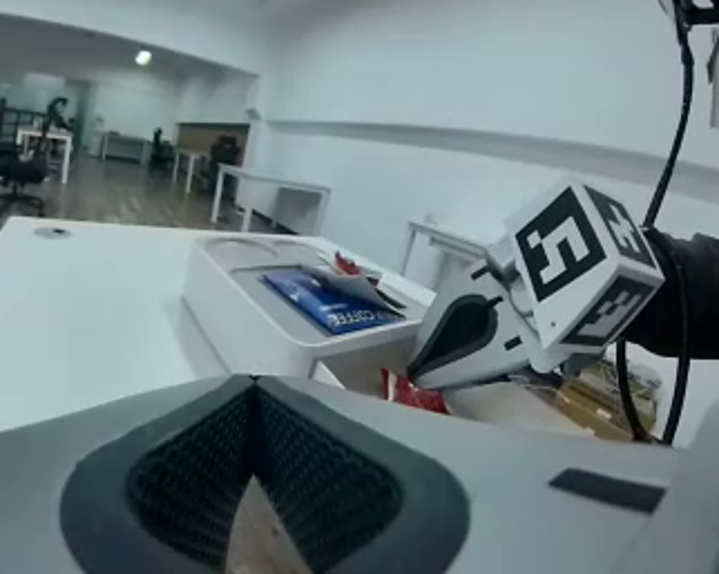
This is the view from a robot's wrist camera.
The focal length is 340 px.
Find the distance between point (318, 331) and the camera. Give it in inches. 10.4in
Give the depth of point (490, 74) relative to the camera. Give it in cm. 220.7cm
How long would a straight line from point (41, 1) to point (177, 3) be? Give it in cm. 167.1cm
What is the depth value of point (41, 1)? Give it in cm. 168.9cm
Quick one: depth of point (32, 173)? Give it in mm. 1919mm
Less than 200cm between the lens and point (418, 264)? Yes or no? no
